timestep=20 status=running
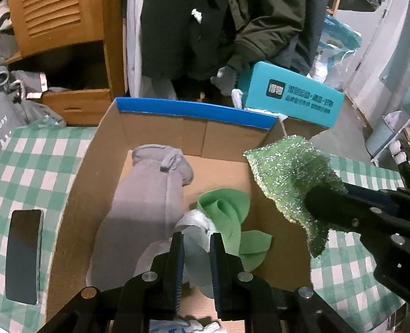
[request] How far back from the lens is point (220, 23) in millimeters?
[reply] 417 mm
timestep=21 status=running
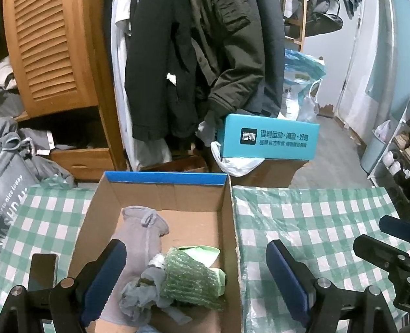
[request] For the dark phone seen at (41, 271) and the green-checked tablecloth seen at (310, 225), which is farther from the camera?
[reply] the green-checked tablecloth
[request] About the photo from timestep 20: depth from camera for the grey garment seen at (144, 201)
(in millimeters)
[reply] 219 mm
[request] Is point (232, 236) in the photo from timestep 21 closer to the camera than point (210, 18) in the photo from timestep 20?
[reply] yes
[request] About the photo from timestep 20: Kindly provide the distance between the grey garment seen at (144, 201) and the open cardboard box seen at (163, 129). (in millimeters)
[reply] 111 mm
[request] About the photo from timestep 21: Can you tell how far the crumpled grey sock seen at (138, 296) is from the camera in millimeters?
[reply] 185 mm
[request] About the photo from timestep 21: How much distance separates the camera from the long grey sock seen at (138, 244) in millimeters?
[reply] 288 mm
